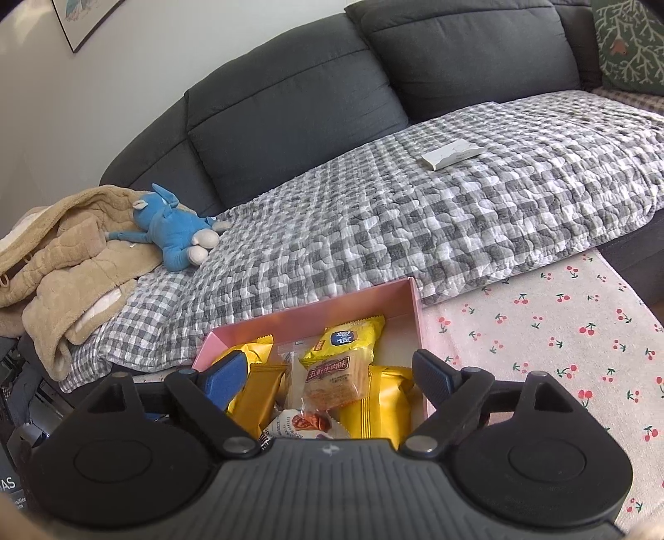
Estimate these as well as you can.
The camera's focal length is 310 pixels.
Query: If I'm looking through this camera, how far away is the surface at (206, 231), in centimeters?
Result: 62.5 centimeters.
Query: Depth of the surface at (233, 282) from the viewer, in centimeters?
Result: 41.8 centimeters.
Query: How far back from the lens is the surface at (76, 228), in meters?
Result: 0.661 meters.
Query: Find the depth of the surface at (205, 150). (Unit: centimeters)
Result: 77.5 centimeters.
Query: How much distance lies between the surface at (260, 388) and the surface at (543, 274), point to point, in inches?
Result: 11.8 inches.
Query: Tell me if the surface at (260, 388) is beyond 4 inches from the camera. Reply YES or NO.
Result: YES.
